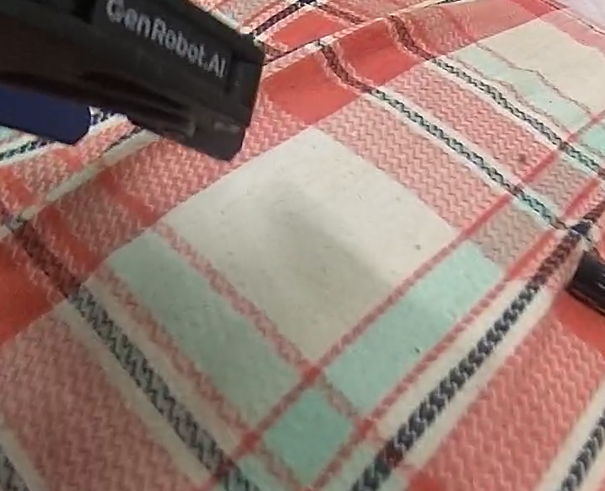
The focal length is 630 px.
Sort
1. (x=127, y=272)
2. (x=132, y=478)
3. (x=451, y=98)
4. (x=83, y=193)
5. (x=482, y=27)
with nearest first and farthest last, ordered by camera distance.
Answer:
(x=132, y=478) → (x=127, y=272) → (x=83, y=193) → (x=451, y=98) → (x=482, y=27)

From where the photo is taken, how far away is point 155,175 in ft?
0.754

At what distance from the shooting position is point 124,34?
0.098 meters

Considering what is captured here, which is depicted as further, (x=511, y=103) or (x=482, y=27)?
(x=482, y=27)

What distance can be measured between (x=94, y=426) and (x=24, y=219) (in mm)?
88

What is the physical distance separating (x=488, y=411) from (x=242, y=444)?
2.86 inches

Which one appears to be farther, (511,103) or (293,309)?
(511,103)

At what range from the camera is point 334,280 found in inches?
7.95

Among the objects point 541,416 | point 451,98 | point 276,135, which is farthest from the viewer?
point 451,98

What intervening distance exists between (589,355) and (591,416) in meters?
0.022

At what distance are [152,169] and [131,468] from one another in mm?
118

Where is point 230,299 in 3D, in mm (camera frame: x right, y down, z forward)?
(-22, 17, 194)

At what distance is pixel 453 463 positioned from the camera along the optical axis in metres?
0.163

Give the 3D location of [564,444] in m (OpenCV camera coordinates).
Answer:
(0.080, 0.054, 0.170)

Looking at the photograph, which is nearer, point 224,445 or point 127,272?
point 224,445

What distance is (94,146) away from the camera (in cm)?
24.9

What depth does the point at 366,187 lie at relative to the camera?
9.16 inches

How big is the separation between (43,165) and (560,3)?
363mm

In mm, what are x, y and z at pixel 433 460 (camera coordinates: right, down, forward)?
(37, 57, 163)

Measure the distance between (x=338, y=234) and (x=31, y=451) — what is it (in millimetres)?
122

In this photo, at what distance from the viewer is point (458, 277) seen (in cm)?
20.8

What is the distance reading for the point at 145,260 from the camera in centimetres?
20.2

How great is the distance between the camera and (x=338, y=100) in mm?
270
